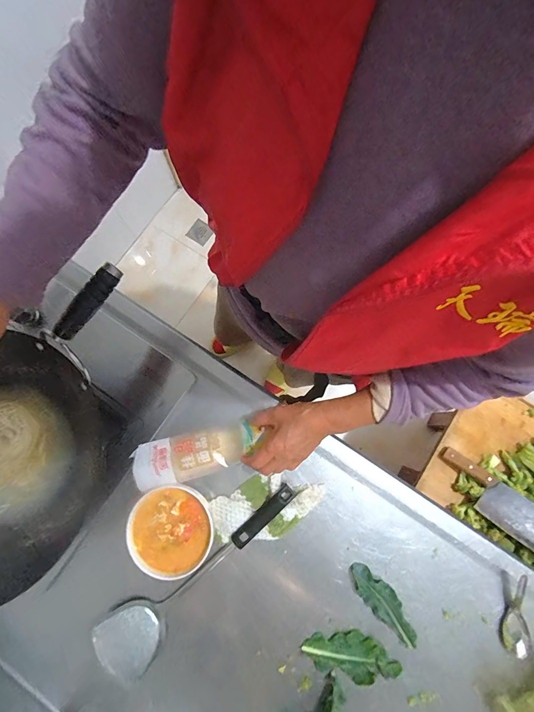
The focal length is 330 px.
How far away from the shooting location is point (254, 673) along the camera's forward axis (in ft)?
1.62

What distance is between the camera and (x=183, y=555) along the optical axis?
0.48m

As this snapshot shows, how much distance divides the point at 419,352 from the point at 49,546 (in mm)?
505

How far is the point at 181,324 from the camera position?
1.39m

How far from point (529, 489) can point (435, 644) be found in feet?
1.49

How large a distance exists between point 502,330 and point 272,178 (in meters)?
0.19

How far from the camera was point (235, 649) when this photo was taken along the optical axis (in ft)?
1.64

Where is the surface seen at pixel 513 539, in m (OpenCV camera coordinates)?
(0.562, 0.418, 0.753)

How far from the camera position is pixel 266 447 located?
1.556 ft

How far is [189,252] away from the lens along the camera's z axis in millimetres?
1485

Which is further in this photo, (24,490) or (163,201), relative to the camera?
(163,201)

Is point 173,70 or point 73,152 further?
point 73,152

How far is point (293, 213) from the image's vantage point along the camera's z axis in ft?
0.74

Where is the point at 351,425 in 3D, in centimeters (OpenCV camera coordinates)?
(11.7, 9.7, 45.7)

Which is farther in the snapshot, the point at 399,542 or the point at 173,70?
the point at 399,542

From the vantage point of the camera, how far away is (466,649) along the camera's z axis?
19.64 inches

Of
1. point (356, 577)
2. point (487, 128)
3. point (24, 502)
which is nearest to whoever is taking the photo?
point (487, 128)

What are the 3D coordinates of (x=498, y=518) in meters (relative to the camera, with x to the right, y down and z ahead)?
(0.523, 0.368, 0.746)

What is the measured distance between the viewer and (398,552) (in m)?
0.53

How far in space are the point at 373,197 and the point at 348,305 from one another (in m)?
0.07

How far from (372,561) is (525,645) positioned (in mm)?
243

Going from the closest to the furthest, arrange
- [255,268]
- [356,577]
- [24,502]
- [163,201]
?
[255,268], [24,502], [356,577], [163,201]

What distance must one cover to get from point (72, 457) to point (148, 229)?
1.27 m
